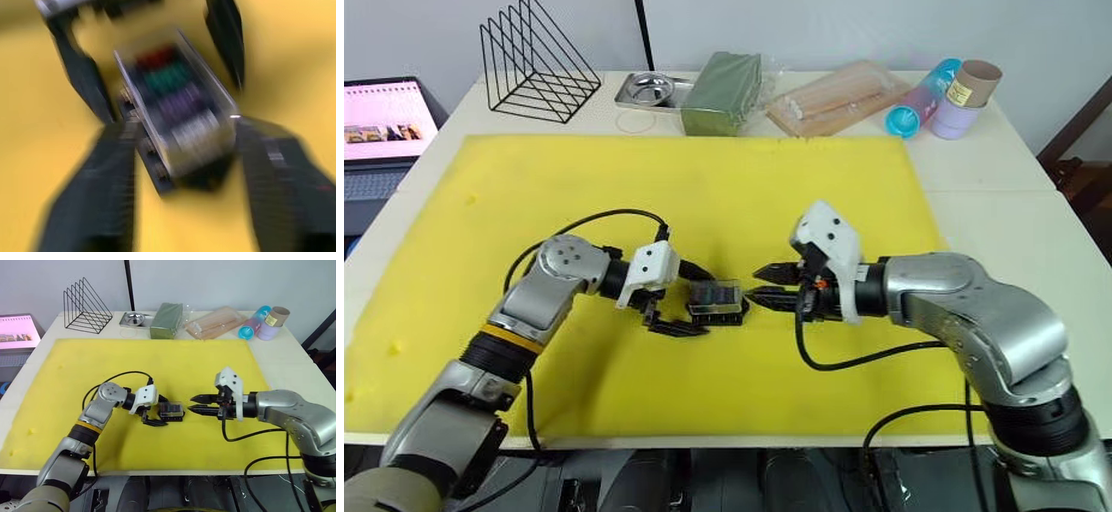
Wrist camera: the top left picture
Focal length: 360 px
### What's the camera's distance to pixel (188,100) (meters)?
0.174 meters

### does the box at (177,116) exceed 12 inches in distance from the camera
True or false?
false

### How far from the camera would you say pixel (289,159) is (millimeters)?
74 millimeters

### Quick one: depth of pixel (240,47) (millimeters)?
197 millimeters

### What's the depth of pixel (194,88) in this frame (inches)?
7.0 inches

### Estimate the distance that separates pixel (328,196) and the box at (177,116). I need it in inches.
4.2 inches

